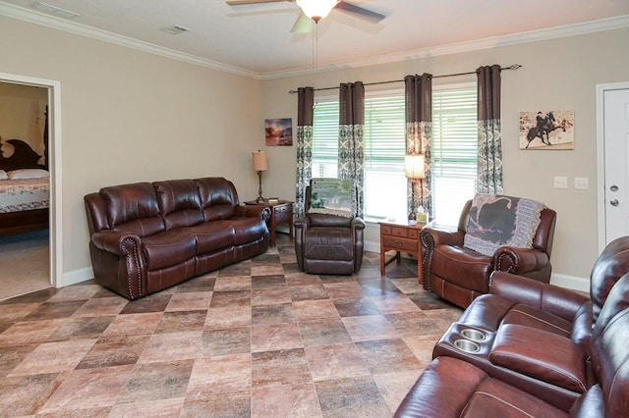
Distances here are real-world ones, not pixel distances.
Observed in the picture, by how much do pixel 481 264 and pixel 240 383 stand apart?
223 centimetres

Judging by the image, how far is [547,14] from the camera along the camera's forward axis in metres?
3.63

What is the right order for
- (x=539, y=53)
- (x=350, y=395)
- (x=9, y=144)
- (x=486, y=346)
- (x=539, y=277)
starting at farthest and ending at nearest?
(x=9, y=144) → (x=539, y=53) → (x=539, y=277) → (x=350, y=395) → (x=486, y=346)

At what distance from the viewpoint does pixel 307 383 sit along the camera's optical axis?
2.43m

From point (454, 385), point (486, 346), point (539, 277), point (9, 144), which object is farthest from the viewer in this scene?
point (9, 144)

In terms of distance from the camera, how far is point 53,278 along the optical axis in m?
4.17

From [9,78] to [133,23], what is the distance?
1.28 m

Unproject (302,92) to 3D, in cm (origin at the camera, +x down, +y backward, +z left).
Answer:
(-182, -594, 19)

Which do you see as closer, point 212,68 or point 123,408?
point 123,408

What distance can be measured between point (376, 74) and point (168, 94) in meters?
2.88

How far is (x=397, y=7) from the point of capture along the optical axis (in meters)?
3.46

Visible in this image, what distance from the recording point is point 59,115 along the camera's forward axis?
4012mm

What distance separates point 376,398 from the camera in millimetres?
2270

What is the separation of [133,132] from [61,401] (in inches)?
133

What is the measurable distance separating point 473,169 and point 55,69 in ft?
15.9

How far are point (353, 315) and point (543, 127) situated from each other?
117 inches

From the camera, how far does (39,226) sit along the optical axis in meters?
6.41

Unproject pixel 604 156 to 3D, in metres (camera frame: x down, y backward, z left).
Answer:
(-0.54, -3.91, -2.99)

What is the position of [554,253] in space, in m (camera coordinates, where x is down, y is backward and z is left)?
(0.50, -4.27, -2.70)

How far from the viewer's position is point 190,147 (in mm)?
5512

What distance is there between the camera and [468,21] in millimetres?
3826

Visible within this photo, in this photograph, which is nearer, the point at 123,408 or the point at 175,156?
the point at 123,408

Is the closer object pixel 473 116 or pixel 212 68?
pixel 473 116
